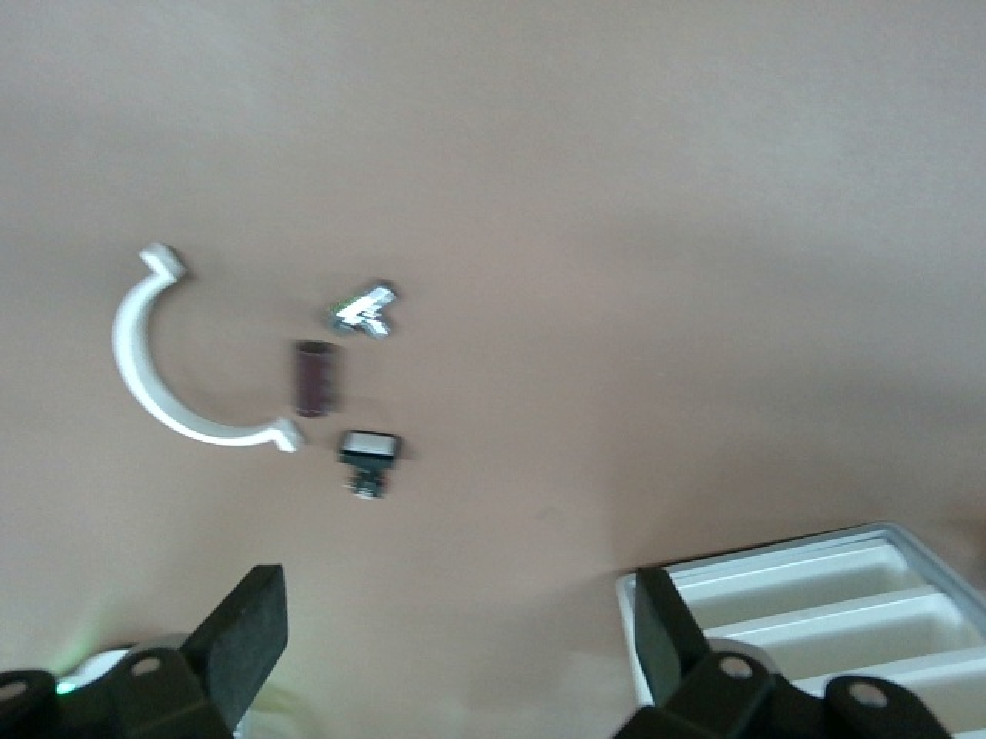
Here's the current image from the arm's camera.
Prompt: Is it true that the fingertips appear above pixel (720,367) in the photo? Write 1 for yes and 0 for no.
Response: 0

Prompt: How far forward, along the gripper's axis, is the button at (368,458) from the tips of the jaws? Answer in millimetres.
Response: 355 millimetres

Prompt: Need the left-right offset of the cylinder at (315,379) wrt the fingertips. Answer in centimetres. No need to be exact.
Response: Left: 14 centimetres

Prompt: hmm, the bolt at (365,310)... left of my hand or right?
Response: Left

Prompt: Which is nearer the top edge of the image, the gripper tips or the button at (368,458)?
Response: The button at (368,458)

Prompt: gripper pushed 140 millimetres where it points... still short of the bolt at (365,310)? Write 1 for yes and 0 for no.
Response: 1

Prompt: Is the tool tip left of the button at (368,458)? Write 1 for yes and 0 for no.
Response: 0

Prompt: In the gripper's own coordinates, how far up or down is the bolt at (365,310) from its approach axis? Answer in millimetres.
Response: Up: 87 millimetres

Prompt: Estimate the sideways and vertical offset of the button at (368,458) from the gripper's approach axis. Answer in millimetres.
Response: Left: 103 millimetres and down: 41 millimetres

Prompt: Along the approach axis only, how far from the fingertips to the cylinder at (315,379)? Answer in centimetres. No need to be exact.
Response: 34 centimetres

